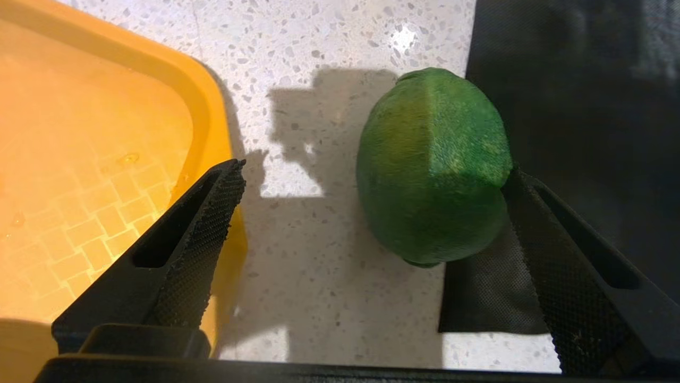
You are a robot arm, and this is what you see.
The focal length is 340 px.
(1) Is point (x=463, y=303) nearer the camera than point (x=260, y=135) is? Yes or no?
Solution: No.
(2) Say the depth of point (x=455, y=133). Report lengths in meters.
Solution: 0.125 metres.
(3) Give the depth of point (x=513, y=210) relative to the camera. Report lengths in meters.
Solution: 0.119 metres.
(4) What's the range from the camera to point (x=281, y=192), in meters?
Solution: 0.167 metres.
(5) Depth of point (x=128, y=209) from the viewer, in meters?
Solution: 0.152 metres.
